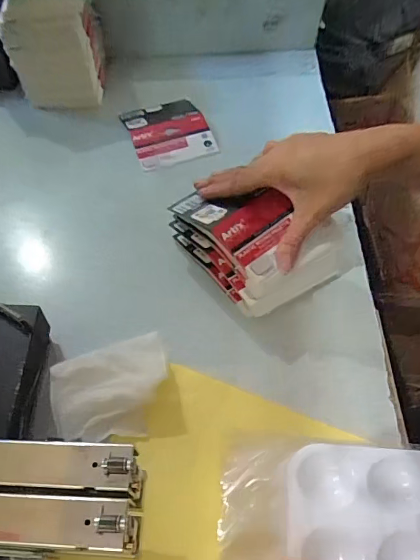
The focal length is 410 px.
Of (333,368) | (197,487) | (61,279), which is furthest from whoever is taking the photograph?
(61,279)

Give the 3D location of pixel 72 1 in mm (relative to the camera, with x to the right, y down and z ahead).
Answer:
(-172, -323, 561)

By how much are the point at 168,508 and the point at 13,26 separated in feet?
1.921

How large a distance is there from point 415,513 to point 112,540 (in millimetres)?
172

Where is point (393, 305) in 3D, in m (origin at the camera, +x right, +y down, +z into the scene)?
(0.224, 0.041, 0.548)

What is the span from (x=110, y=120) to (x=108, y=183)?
0.137 m

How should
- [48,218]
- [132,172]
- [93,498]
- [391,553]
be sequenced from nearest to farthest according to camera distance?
1. [93,498]
2. [391,553]
3. [48,218]
4. [132,172]

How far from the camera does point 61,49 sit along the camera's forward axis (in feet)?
1.926

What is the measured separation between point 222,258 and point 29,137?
37.0cm

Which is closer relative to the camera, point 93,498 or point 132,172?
point 93,498

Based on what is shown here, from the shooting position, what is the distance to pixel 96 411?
0.315 m

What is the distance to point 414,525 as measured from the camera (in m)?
0.222

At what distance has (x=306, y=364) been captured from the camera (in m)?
0.375

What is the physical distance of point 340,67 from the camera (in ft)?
3.480

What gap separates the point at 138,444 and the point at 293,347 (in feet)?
0.547

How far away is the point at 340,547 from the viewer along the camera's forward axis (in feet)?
0.684

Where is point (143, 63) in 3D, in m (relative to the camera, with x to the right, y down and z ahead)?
(-0.106, -0.309, 0.687)

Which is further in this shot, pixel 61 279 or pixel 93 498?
pixel 61 279

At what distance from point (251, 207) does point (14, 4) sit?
1.299 ft

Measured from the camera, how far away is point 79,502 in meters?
0.187

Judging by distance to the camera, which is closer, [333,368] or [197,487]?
[197,487]

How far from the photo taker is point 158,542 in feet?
0.876

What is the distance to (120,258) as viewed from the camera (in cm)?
46.6
